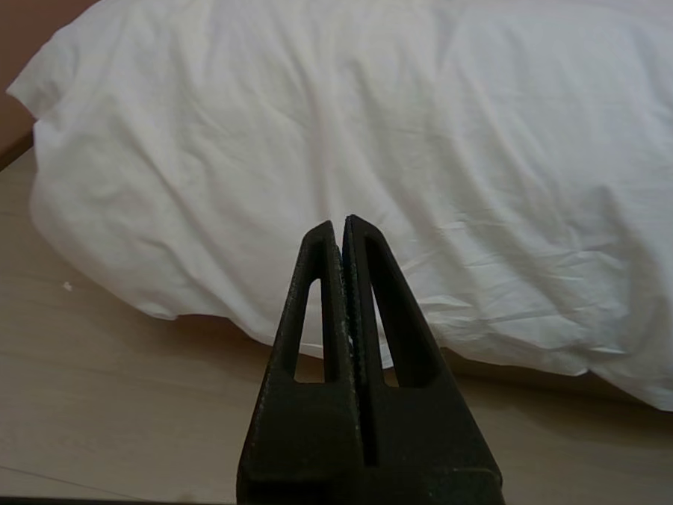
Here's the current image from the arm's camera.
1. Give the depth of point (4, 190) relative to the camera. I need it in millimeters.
~1258 mm
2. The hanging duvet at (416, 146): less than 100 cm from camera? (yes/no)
yes
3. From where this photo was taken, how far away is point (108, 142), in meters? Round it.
~0.56 m
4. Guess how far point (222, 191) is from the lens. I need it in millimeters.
~564 mm
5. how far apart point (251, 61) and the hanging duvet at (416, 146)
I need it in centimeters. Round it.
~21 cm
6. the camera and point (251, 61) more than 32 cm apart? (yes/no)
yes
